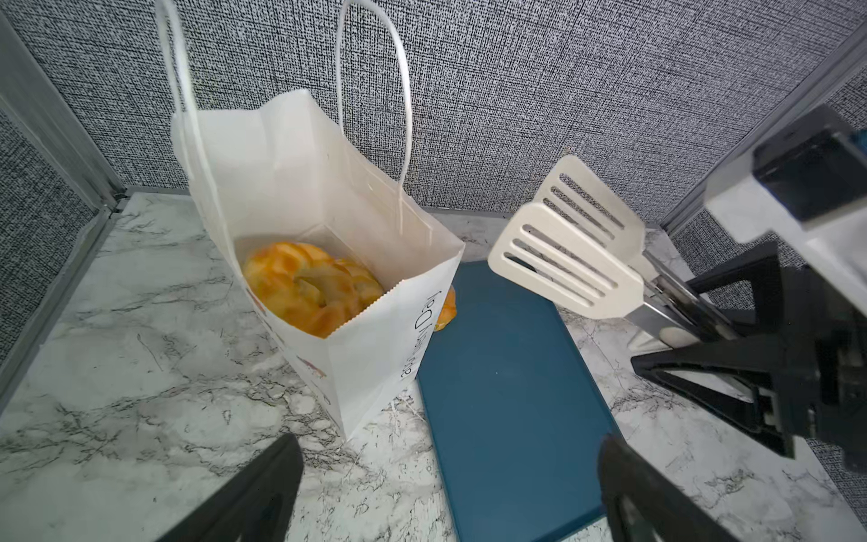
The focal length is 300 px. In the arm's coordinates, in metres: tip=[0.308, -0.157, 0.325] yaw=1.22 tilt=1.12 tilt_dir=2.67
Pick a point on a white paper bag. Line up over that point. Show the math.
White paper bag: pixel (284, 181)
Going straight down, the gripper lands at: (377, 502)
Gap right in the picture ≈ -0.135 m
Gap up in the picture ≈ 0.242 m
Picture right, in the arm's axes = (cos(yaw), sin(yaw)) = (cos(1.22), sin(1.22)) = (0.344, 0.939)
Picture up, in the arm's axes = (-sin(yaw), cos(yaw)) = (-0.939, 0.344)
Move = gap right · picture right + gap up · picture up = -0.135 · (0.344, 0.939) + 0.242 · (-0.939, 0.344) = (-0.274, -0.044) m
Target = tip + move = (0.308, -0.157) + (-0.274, -0.044) = (0.034, -0.201) m
Distance to move = √((-0.274)² + (-0.044)²) = 0.278 m
Already lined up (within 0.02 m)? 0.278 ≥ 0.02, so no
